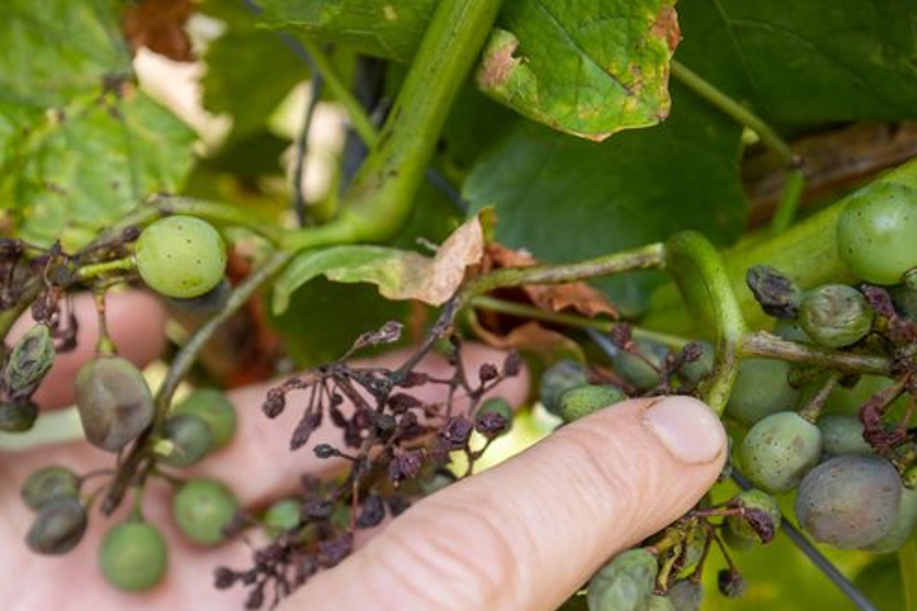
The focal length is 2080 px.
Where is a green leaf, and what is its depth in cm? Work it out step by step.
Location: (615, 188)
Endpoints: (470, 203), (737, 177)
Span in the image = sqrt((737 - 470)^2 + (203 - 177)^2) = 268 px
Physical span: about 4.3 cm
Distance from the camera = focal length * physical span / span in the image = 2080 * 4.3 / 268 = 33.4 cm
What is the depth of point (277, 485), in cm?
33.6
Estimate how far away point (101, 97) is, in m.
0.337
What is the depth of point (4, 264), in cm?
27.7
